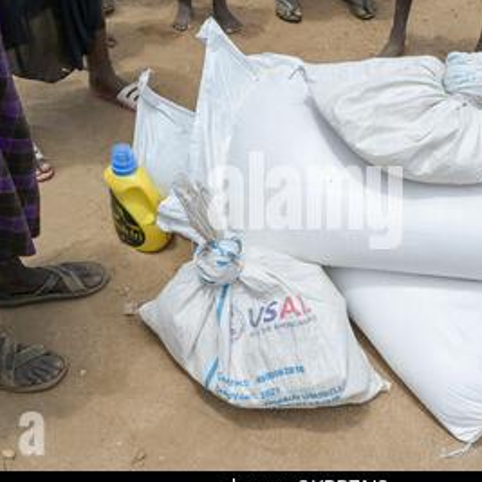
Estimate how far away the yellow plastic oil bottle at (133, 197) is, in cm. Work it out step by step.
Endpoints: (120, 143), (149, 253)
Physical size ≈ 31.2 cm
Apparent size = sqrt((149 - 120)^2 + (253 - 143)^2) = 114 px
Focal length ≈ 720 px
Distance = focal length * physical size / apparent size = 720 * 31.2 / 114 = 197.1 cm
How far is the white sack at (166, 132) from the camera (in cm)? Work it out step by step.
Endpoints: (147, 69), (166, 194)
Physical size ≈ 37.1 cm
Apparent size = sqrt((166 - 147)^2 + (194 - 69)^2) = 126 px
Distance = focal length * physical size / apparent size = 720 * 37.1 / 126 = 212.0 cm
